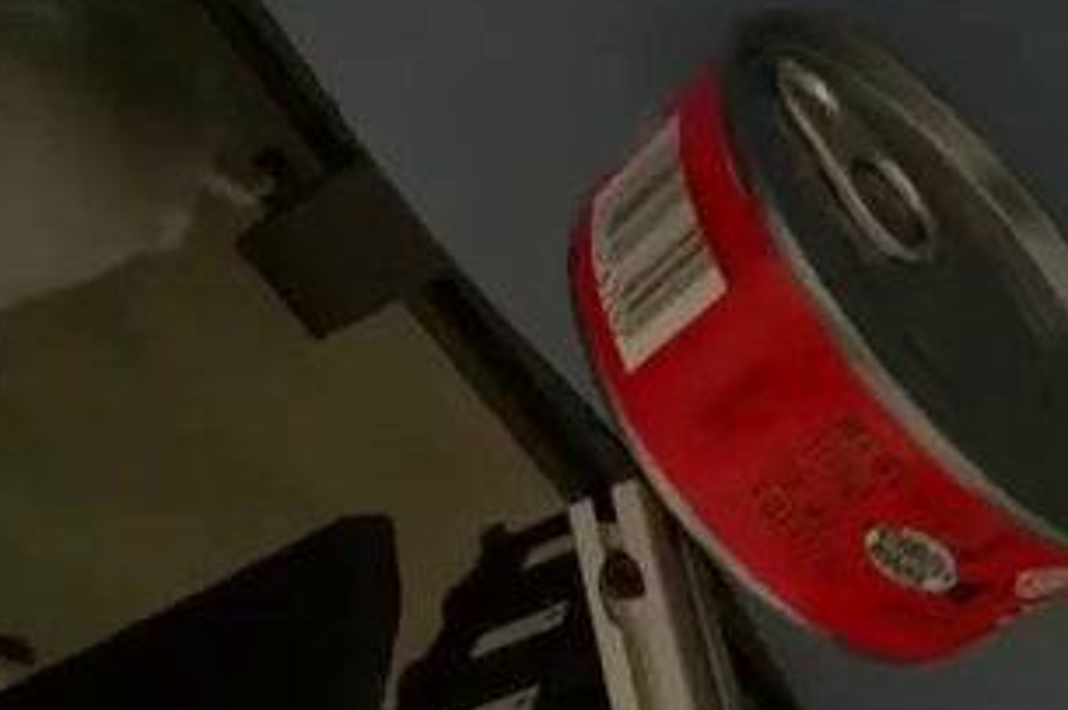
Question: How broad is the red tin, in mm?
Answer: 71 millimetres.

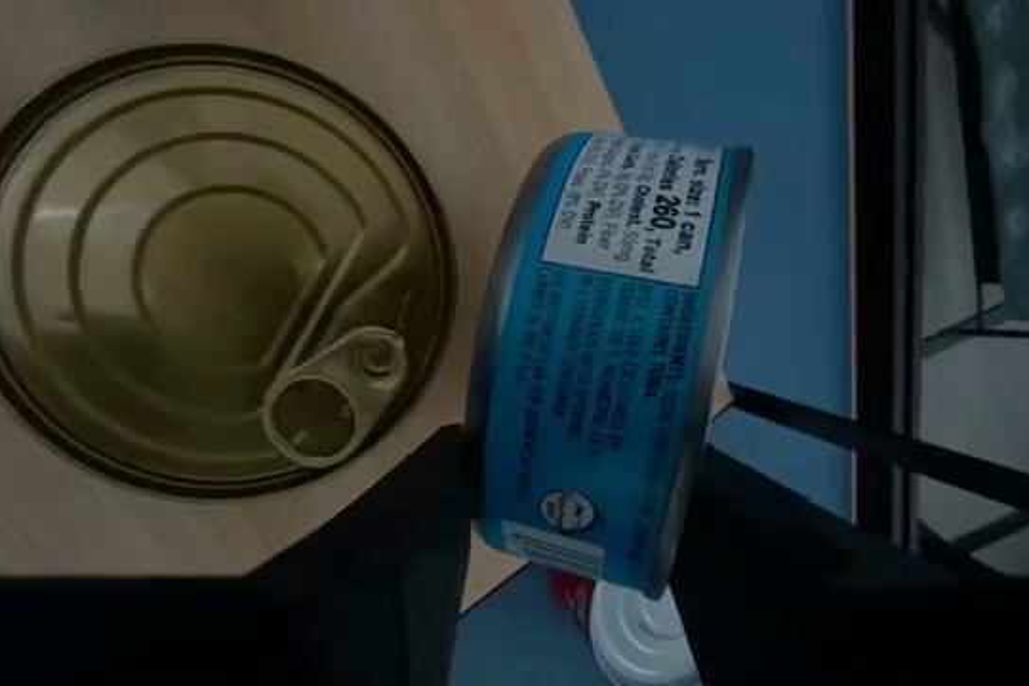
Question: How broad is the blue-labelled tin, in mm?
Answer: 33 millimetres.

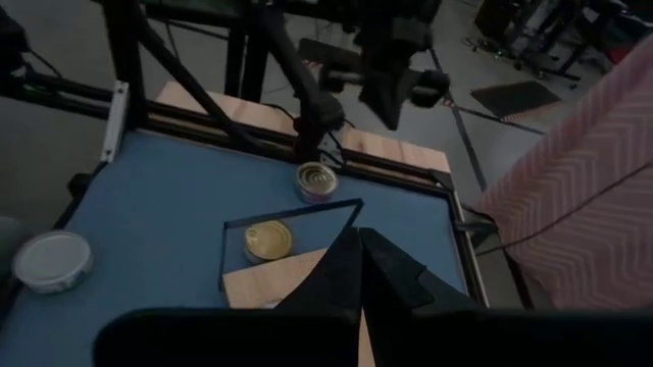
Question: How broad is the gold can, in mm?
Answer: 81 millimetres.

